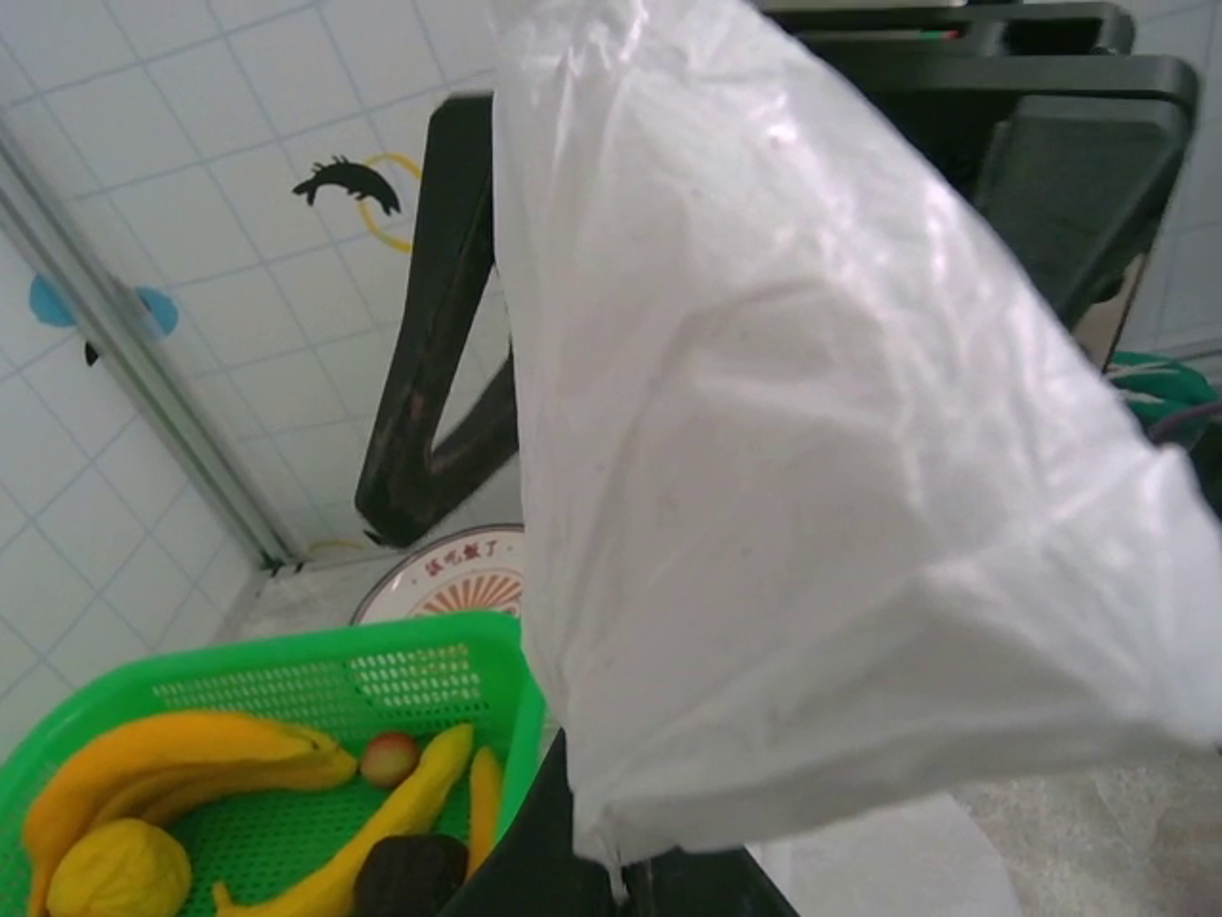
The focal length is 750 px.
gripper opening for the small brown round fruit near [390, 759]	36 mm.
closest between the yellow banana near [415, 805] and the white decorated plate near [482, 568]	The yellow banana.
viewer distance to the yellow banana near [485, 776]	461 mm.
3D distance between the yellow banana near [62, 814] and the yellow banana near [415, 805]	219 mm.
